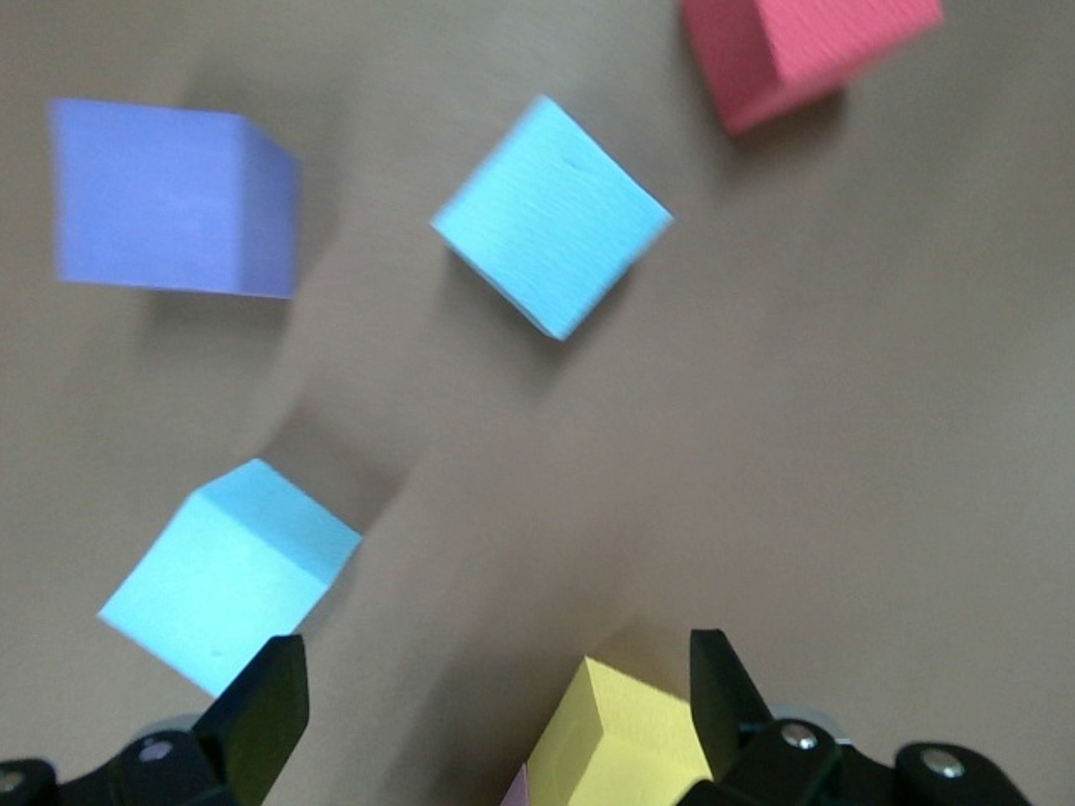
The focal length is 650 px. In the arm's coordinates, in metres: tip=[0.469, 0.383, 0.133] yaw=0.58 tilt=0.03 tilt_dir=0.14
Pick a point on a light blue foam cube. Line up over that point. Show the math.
Light blue foam cube: at (177, 200)
Going straight down, the gripper lands at: (506, 498)
Offset right in the image ~ -0.108 m
Offset up in the image ~ 0.123 m
Image right, in the arm's axes = (cos(yaw), sin(yaw)) = (cos(0.58), sin(0.58)) = (0.836, 0.548)
Image up, in the arm's axes = (-sin(yaw), cos(yaw)) = (-0.548, 0.836)
Move = offset right * image right + offset up * image up = -0.108 * (0.836, 0.548) + 0.123 * (-0.548, 0.836) = (-0.158, 0.044) m
Target = tip + move = (0.469, 0.383) + (-0.158, 0.044) = (0.311, 0.427) m
Distance to move = sqrt((-0.158)**2 + 0.044**2) = 0.164 m
Already lined up (within 0.02 m)? 0.164 >= 0.02, so no
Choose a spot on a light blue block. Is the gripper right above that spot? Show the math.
Light blue block: at (550, 219)
Going straight down, the gripper lands at: (506, 498)
Offset right in the image ~ 0.019 m
Offset up in the image ~ 0.115 m
Image right, in the arm's axes = (cos(yaw), sin(yaw)) = (cos(0.58), sin(0.58)) = (0.836, 0.548)
Image up, in the arm's axes = (-sin(yaw), cos(yaw)) = (-0.548, 0.836)
Move = offset right * image right + offset up * image up = 0.019 * (0.836, 0.548) + 0.115 * (-0.548, 0.836) = (-0.047, 0.107) m
Target = tip + move = (0.469, 0.383) + (-0.047, 0.107) = (0.422, 0.490) m
Distance to move = sqrt((-0.047)**2 + 0.107**2) = 0.117 m
Lined up (within 0.02 m)? 0.117 >= 0.02, so no
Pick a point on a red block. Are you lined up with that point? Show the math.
Red block: at (775, 57)
Going straight down, the gripper lands at: (506, 498)
Offset right in the image ~ 0.098 m
Offset up in the image ~ 0.170 m
Image right, in the arm's axes = (cos(yaw), sin(yaw)) = (cos(0.58), sin(0.58)) = (0.836, 0.548)
Image up, in the arm's axes = (-sin(yaw), cos(yaw)) = (-0.548, 0.836)
Move = offset right * image right + offset up * image up = 0.098 * (0.836, 0.548) + 0.170 * (-0.548, 0.836) = (-0.011, 0.196) m
Target = tip + move = (0.469, 0.383) + (-0.011, 0.196) = (0.458, 0.579) m
Distance to move = sqrt((-0.011)**2 + 0.196**2) = 0.196 m
Lined up (within 0.02 m)? 0.196 >= 0.02, so no
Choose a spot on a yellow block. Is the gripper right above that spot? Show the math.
Yellow block: at (617, 746)
Going straight down, the gripper lands at: (506, 498)
Offset right in the image ~ 0.043 m
Offset up in the image ~ -0.083 m
Image right, in the arm's axes = (cos(yaw), sin(yaw)) = (cos(0.58), sin(0.58)) = (0.836, 0.548)
Image up, in the arm's axes = (-sin(yaw), cos(yaw)) = (-0.548, 0.836)
Move = offset right * image right + offset up * image up = 0.043 * (0.836, 0.548) + (-0.083) * (-0.548, 0.836) = (0.081, -0.046) m
Target = tip + move = (0.469, 0.383) + (0.081, -0.046) = (0.550, 0.337) m
Distance to move = sqrt(0.081**2 + (-0.046)**2) = 0.093 m
Lined up (within 0.02 m)? 0.093 >= 0.02, so no
